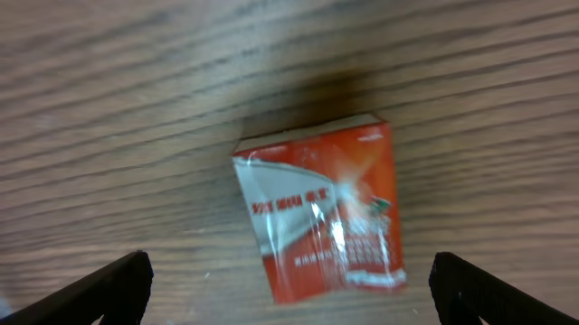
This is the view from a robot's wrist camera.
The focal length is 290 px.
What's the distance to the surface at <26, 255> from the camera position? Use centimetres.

around 18.9 cm

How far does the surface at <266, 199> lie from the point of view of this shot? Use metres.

around 0.133 m

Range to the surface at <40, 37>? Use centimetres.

around 14.1 cm

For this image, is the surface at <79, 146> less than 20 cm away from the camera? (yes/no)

yes

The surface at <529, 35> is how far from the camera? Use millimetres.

around 134 mm

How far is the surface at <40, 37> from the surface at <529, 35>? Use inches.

around 9.1 in

